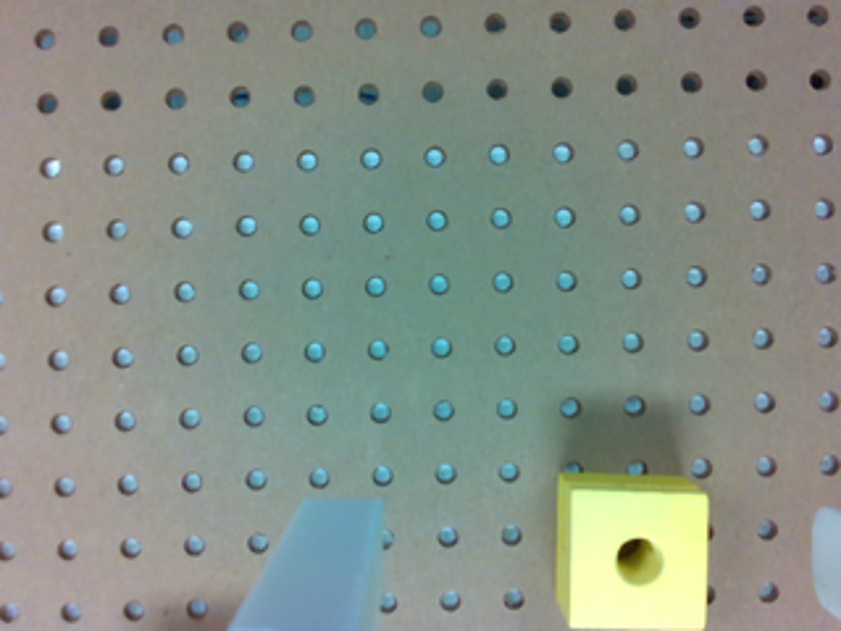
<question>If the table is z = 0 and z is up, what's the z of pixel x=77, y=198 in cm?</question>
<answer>0.0cm</answer>
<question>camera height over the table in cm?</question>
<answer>31.4cm</answer>
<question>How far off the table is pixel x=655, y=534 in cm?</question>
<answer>3.0cm</answer>
